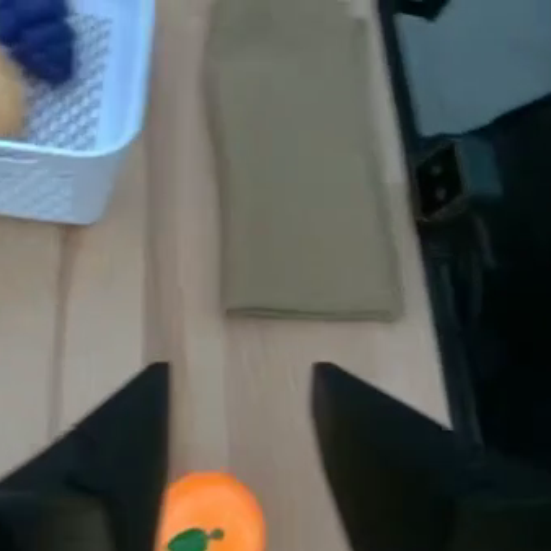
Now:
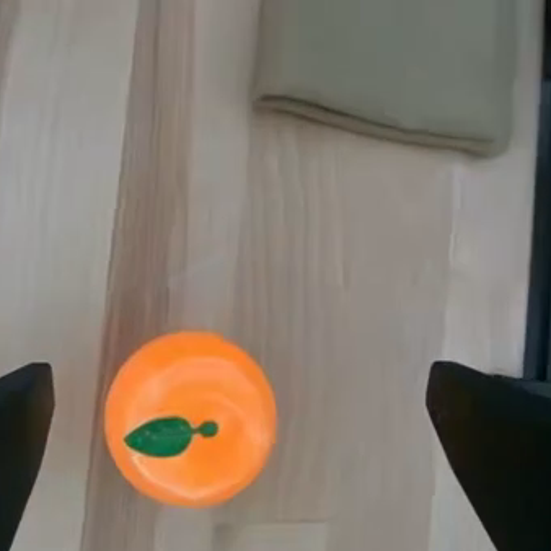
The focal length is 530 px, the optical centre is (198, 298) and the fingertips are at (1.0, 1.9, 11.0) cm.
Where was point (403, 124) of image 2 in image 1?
[328, 310]
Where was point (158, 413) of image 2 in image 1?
[184, 527]
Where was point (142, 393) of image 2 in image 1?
[174, 514]
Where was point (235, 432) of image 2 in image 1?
[236, 535]
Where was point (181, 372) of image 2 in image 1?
[196, 496]
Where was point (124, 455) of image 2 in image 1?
out of view
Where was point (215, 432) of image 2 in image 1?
[223, 537]
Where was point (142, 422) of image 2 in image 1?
[175, 534]
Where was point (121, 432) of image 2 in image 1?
[161, 543]
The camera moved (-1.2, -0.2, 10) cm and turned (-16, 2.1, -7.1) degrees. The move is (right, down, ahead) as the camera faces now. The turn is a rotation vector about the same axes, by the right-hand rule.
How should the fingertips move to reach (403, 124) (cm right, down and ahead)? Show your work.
Same point in image 1: (328, 310)
Lens distortion: small
Without the rotation = (328, 310) rotated by (16, -2.1, 7.1) degrees = (318, 175)
Parallax in x = 318 - 403 = -85 px
Pixels from centre = 318 - 198 = 120 px
Depth = (focal length * move right - pixels from centre * move ahead) / parallax = (530 * (-1.2) - 120 * 10) / (-85) = (-636 - 1200) / (-85) = -1836 / (-85) = 21.6 cm
Right of the camera = (x - centre x) * depth / focal length = (403 - 198) * 21.6 / 530 = 8.4 cm
Down from the camera = (y - centre y) * depth / focal length = (124 - 298) * 21.6 / 530 = -7.1 cm
Offset = (right, down, depth) - fingertips = (8.4, -7.1, 21.6) - (1.0, 1.9, 11.0) = (7.4, -9.0, 10.6) cm
Would the fingertips close on that exact spot? no
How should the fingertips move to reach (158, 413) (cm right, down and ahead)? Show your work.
Same point in image 1: (184, 527)
Lens distortion: small
Without the rotation = (184, 527) rotated by (16, -2.1, 7.1) degrees = (149, 363)
Parallax in y = 363 - 413 = -50 px
Pixels from centre = 363 - 298 = 65 px
Depth = (focal length * move down - pixels from centre * move ahead) / parallax = (530 * (-0.2) - 65 * 10) / (-50) = (-106 - 650) / (-50) = -756 / (-50) = 15.1 cm
Right of the camera = (x - centre x) * depth / focal length = (158 - 198) * 15.1 / 530 = -1.1 cm
Down from the camera = (y - centre y) * depth / focal length = (413 - 298) * 15.1 / 530 = 3.3 cm
Offset = (right, down, depth) - fingertips = (-1.1, 3.3, 15.1) - (1.0, 1.9, 11.0) = (-2.1, 1.4, 4.1) cm
Would the fingertips close on that exact spot? no
